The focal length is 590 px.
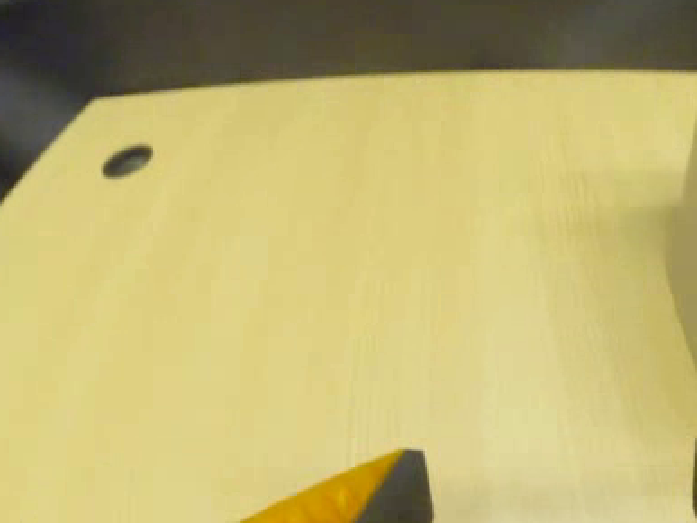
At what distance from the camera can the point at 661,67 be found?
0.453 meters

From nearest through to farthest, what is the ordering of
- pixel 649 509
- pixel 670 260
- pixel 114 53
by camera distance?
pixel 649 509 → pixel 670 260 → pixel 114 53

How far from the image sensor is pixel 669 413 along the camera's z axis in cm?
24.5

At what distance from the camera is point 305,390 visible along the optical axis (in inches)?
12.16

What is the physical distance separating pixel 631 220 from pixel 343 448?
0.244m

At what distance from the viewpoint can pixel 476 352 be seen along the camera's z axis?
30.1 centimetres

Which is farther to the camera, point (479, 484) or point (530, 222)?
point (530, 222)

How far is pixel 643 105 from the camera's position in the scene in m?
0.432

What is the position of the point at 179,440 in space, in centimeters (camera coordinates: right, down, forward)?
(-10.1, 11.1, 30.1)

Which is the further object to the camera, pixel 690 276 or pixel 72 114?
pixel 72 114

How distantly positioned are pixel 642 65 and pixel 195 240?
16.93 inches

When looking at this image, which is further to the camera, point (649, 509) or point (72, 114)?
point (72, 114)

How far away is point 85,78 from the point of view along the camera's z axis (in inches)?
24.38

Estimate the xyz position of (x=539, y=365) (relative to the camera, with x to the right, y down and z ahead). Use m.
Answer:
(0.096, 0.063, 0.286)

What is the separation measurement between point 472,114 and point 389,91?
0.095 meters

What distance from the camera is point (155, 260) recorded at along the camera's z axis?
41.2cm

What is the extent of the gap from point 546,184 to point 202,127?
1.104 feet

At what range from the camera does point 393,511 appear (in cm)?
12.4

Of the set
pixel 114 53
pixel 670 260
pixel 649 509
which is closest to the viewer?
pixel 649 509

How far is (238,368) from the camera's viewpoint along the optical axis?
1.078ft

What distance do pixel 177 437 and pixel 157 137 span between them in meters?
0.352

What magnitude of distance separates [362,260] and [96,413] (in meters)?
0.208

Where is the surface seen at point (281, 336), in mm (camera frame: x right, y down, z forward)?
(-41, 50, 339)
